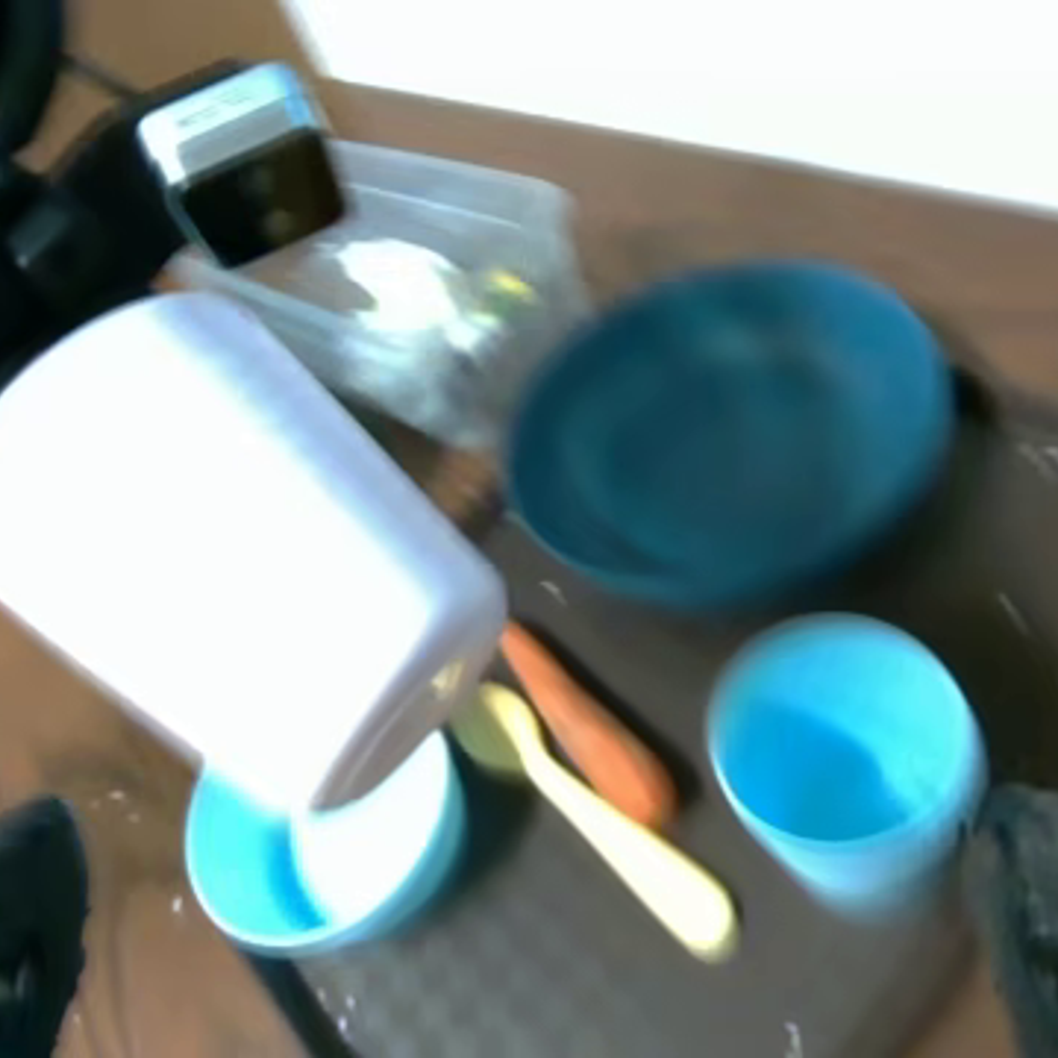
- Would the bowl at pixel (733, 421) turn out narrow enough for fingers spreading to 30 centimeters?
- yes
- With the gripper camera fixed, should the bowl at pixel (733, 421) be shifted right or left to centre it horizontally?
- left
